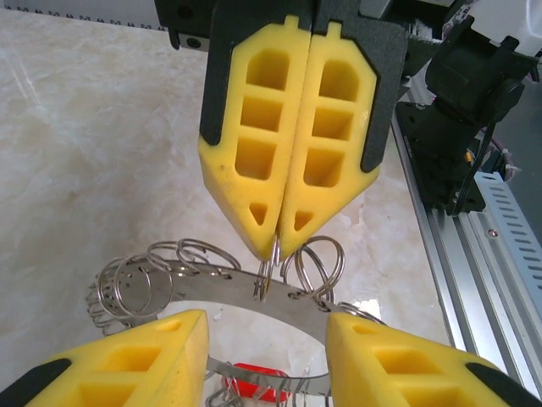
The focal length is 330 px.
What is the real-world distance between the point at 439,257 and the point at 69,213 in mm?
365

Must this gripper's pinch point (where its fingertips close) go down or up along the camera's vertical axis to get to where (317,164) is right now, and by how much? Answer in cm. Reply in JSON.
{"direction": "up", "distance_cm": 4.6}

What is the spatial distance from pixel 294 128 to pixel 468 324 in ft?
0.945

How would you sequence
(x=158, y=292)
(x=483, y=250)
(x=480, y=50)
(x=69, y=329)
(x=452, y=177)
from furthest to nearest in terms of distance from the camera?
(x=452, y=177) → (x=483, y=250) → (x=480, y=50) → (x=69, y=329) → (x=158, y=292)

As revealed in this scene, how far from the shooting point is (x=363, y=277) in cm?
30.6

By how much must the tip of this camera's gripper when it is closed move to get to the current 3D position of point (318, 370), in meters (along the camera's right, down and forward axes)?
(0.039, 0.090, 0.157)

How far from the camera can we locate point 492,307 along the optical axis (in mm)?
300

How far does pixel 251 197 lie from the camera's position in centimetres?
9.1

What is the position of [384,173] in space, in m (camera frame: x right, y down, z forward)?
(0.142, -0.039, 0.399)

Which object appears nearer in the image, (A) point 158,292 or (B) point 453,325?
(A) point 158,292

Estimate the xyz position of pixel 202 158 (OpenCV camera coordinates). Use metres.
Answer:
(-0.017, -0.013, 0.089)

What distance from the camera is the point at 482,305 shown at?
300 mm

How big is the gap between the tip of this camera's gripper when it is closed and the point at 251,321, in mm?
186

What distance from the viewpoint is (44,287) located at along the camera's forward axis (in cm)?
27.0

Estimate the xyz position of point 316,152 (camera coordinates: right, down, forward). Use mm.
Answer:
(14, -15, 92)

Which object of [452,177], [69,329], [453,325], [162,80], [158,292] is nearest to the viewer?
[158,292]

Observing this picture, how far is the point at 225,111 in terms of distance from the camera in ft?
0.287

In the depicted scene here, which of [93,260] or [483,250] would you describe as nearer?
[93,260]

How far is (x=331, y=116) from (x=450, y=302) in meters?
0.279

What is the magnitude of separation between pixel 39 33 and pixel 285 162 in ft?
2.057

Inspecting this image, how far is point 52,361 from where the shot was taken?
64mm

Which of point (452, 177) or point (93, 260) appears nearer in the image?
point (93, 260)

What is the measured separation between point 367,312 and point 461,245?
0.139 m

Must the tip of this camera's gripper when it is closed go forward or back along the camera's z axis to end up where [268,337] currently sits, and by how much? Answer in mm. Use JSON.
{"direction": "forward", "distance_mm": 169}

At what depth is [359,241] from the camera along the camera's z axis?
0.332 metres

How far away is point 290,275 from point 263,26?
0.240m

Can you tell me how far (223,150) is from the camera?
0.290 feet
